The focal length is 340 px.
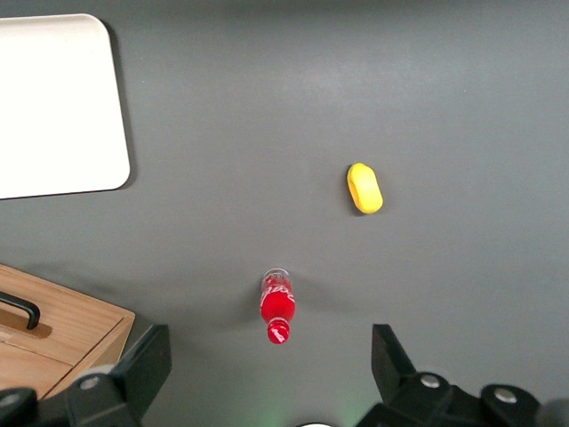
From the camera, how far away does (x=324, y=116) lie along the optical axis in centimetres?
56.9

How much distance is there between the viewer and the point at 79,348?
0.477 m

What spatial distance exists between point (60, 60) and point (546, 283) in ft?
3.064

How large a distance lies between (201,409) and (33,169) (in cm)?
51.7

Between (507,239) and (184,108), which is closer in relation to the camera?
(184,108)

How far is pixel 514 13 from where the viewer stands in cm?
56.3

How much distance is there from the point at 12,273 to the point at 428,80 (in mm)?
762

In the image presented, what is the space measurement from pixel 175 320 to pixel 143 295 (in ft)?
0.235

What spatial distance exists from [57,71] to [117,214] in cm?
23.8

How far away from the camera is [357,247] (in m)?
0.612

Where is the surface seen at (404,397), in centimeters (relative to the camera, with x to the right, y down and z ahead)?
(3.0, 4.7, 8.8)

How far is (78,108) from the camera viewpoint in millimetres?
537

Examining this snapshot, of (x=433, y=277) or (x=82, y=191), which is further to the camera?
(x=433, y=277)

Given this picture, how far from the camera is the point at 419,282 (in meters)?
0.633

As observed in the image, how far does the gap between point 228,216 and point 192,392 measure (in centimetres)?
34.3

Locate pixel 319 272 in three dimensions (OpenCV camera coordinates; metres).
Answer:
(0.056, 0.105, 0.615)

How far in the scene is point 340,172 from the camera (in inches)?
23.08

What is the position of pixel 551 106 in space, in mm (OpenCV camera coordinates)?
(460, -189, 594)

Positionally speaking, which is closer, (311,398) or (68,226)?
(68,226)

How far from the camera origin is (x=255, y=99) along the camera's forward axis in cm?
55.6

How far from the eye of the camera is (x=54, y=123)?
539 millimetres
